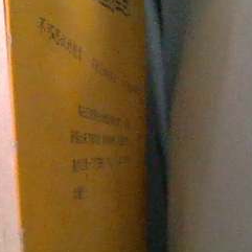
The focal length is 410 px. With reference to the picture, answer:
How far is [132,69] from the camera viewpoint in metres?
0.16

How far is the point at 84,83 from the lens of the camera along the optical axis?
0.328ft

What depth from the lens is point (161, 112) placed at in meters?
0.18

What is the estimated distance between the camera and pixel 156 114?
0.18 m

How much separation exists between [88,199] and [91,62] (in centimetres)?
3.5

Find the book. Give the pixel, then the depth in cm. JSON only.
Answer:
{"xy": [71, 98], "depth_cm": 9.1}

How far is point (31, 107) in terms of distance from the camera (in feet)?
0.23

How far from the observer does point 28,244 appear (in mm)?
66

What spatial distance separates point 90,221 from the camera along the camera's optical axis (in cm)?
10.0

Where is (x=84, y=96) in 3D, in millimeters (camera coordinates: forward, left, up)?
(100, 10, 7)

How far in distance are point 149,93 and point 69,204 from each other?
4.09 inches

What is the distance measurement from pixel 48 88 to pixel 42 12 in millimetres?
14

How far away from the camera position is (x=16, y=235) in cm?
6.4

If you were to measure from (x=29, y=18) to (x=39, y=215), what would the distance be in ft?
0.11

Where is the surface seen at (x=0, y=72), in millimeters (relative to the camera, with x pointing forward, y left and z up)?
(63, 20, 8)
